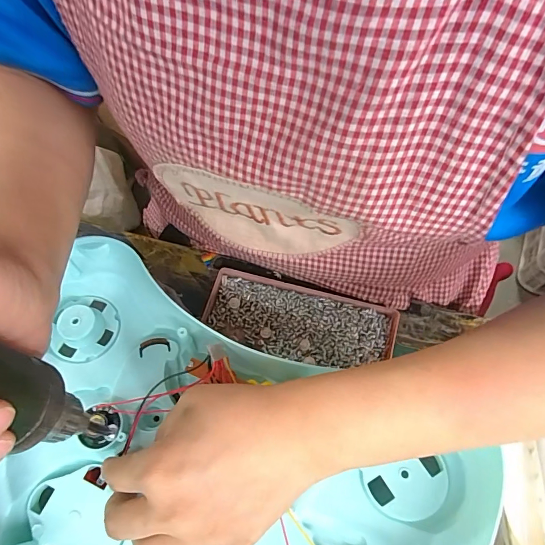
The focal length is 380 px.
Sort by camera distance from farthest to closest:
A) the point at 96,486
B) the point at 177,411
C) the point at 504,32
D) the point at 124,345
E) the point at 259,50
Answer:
the point at 124,345, the point at 96,486, the point at 177,411, the point at 259,50, the point at 504,32

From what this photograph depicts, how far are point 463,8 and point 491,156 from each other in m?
0.052

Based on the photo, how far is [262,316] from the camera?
1.080ft

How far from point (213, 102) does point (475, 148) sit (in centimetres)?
10.7

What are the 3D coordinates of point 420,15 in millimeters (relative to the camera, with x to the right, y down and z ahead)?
(46, -77, 131)

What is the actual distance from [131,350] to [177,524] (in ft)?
0.464

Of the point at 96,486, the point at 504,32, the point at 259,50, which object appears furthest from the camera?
the point at 96,486

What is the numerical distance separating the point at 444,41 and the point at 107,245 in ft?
0.799

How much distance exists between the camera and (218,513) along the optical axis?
15.9 cm

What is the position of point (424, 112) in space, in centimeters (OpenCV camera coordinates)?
(5.6, -5.7, 15.2)

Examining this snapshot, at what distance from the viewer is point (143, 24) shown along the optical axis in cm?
16.1

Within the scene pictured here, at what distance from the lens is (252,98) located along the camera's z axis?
16.7 cm

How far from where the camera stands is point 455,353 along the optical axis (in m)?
0.181

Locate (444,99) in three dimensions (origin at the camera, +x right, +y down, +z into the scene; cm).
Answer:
(6.2, -6.1, 15.0)

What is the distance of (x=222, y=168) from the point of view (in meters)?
0.195

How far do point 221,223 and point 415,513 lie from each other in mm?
230

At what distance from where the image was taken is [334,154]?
6.48 inches

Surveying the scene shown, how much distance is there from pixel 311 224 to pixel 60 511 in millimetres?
242

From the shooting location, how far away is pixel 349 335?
0.311 meters

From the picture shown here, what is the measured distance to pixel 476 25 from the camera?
13.4 cm

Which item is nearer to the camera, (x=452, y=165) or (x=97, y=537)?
(x=452, y=165)

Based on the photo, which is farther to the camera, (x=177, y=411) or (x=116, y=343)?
(x=116, y=343)
